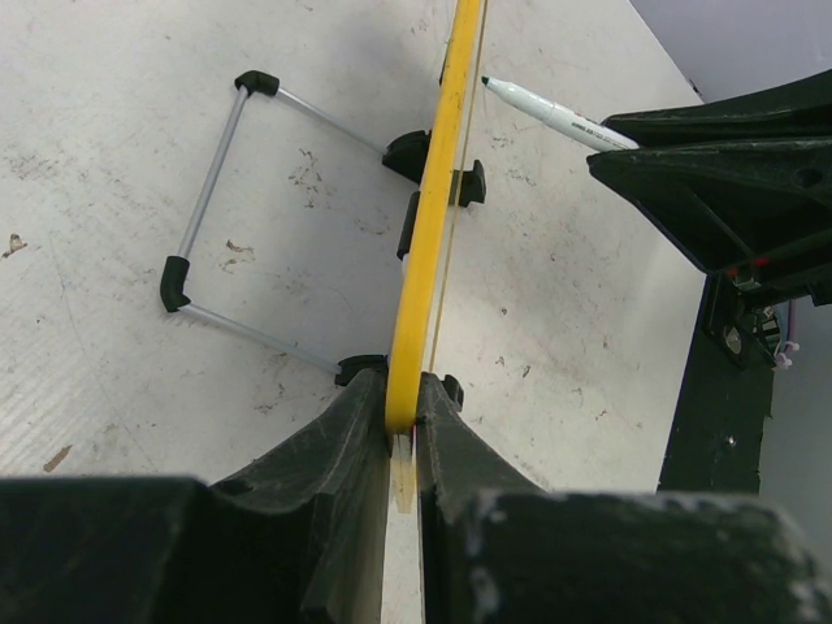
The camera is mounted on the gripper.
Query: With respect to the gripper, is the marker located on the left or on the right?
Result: right
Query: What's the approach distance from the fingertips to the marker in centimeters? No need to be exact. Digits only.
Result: 13
